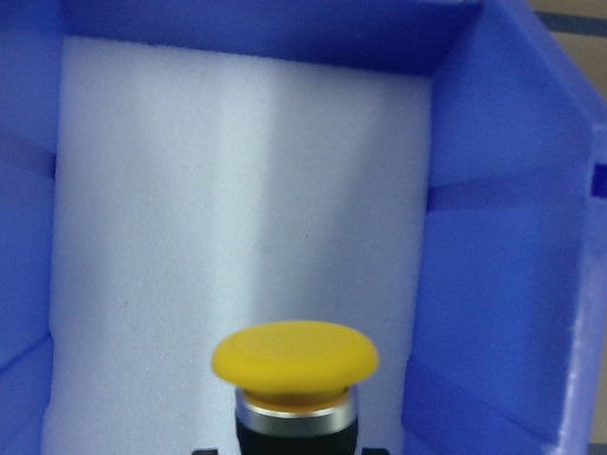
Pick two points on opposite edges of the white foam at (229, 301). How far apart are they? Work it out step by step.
True size ~ 17.0 cm
Edges: (52, 292), (411, 312)
Apparent size = sqrt((411 - 52)**2 + (312 - 292)**2) = 360 px
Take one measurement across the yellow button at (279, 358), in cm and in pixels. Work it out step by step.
True size ~ 4.2 cm
Edges: (212, 358), (378, 358)
Apparent size = 378 - 212 = 166 px
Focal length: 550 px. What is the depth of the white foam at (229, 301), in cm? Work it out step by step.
Distance from the camera = focal length * true size / apparent size = 550 * 17.0 / 360 = 26.0 cm
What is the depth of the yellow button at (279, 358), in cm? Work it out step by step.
Distance from the camera = focal length * true size / apparent size = 550 * 4.2 / 166 = 13.9 cm
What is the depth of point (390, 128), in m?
0.261
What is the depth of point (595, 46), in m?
0.297
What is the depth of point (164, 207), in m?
0.255
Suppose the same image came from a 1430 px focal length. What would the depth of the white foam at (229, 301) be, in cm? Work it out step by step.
Distance from the camera = focal length * true size / apparent size = 1430 * 17.0 / 360 = 67.5 cm
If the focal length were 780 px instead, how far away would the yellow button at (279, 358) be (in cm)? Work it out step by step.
Distance from the camera = focal length * true size / apparent size = 780 * 4.2 / 166 = 19.7 cm
